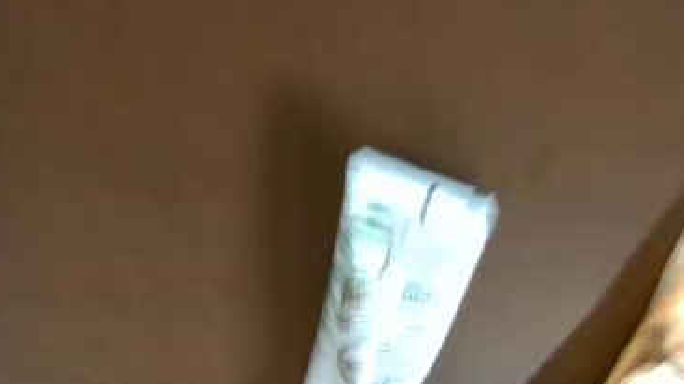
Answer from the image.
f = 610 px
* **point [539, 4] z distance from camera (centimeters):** 27.8
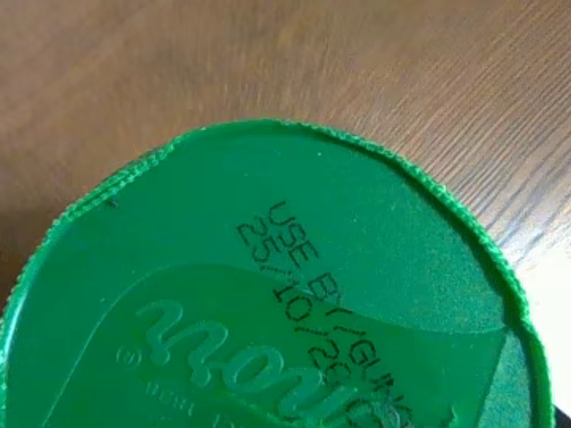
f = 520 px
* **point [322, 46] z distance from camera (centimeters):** 22.2
